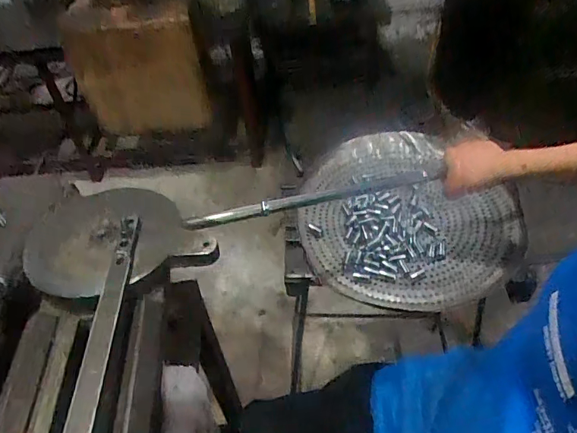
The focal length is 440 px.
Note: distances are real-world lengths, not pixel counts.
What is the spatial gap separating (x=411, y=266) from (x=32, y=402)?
0.55 metres

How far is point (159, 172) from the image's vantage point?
2.14 m

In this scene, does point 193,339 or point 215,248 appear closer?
point 215,248

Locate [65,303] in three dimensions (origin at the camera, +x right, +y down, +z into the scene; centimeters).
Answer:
(-24.9, 9.7, 49.1)

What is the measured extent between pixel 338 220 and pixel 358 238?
0.173ft

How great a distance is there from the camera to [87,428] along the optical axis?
0.38 meters

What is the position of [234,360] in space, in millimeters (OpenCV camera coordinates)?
(-171, 459, 1405)

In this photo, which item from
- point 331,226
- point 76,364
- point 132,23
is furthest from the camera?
point 132,23

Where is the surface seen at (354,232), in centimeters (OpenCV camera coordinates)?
(11.6, 2.9, 77.8)

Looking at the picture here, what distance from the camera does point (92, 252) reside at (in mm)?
537

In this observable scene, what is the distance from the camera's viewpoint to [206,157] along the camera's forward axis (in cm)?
199.2

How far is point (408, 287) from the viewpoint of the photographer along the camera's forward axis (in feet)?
2.28

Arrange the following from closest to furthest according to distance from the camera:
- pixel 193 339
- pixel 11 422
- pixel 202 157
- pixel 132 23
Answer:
pixel 11 422, pixel 193 339, pixel 132 23, pixel 202 157

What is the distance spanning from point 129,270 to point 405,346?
1.05m

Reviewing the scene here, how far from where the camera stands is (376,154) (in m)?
0.91

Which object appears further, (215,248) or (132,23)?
(132,23)

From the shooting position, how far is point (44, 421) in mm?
407

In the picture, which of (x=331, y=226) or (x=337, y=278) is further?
(x=331, y=226)

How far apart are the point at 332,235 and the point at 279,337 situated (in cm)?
74.6

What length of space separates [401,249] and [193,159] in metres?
1.43

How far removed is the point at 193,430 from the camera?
53.9 cm

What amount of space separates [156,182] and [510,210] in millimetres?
1748

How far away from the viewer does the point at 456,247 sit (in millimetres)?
746
